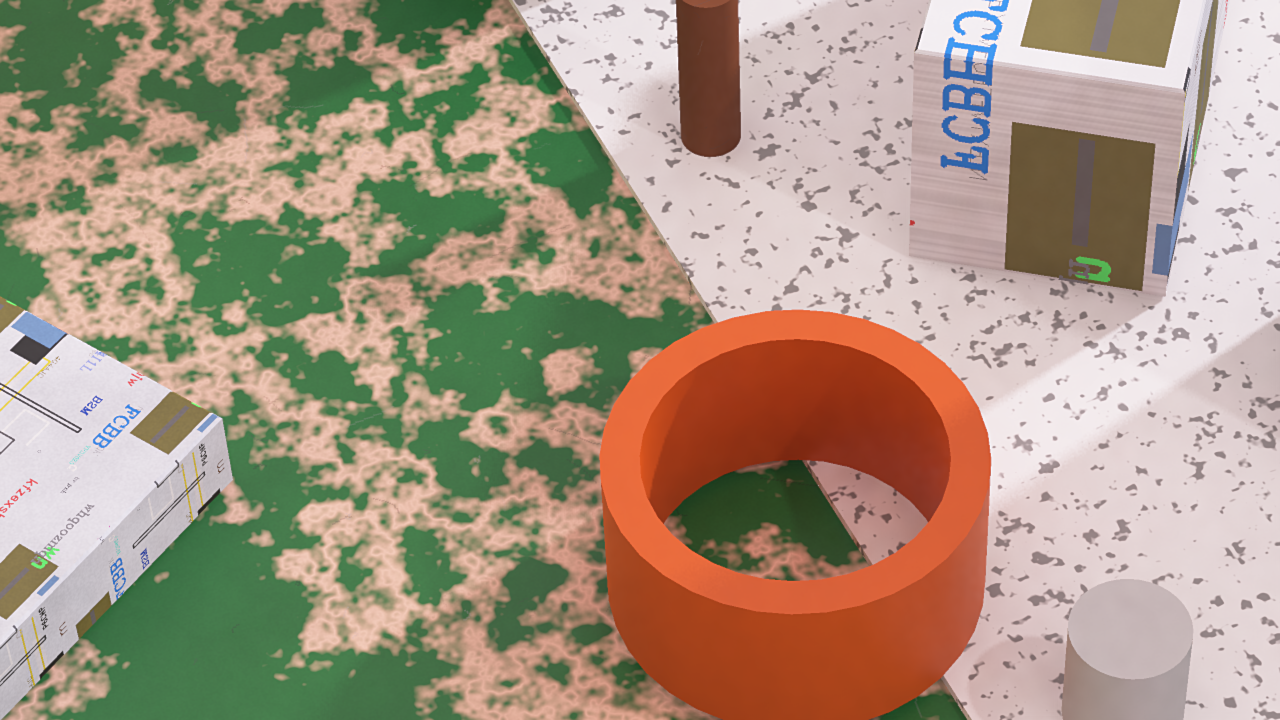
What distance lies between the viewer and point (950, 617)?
1.003 meters

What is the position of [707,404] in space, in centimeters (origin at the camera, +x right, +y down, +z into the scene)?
(1.7, 1.1, 103.7)

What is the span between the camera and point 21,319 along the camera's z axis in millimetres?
1073

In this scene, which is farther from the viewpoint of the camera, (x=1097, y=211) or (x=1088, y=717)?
(x=1097, y=211)

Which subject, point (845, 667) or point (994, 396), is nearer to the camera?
point (845, 667)

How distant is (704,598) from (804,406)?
88mm

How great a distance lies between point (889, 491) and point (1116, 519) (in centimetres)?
5.8

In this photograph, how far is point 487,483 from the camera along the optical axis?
3.498ft

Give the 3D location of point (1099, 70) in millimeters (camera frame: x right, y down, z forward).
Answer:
(116, -73, 1041)

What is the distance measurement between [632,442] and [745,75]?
18.1 centimetres

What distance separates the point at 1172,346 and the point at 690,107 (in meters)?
0.148

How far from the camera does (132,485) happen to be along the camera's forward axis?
40.77 inches

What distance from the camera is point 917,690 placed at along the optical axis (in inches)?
39.86

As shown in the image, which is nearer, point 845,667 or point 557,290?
point 845,667

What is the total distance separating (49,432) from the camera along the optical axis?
1.048 m

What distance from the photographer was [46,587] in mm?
1015

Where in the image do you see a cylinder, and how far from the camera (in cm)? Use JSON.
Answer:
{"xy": [1127, 654], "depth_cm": 97.9}

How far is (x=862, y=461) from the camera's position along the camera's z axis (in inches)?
41.63
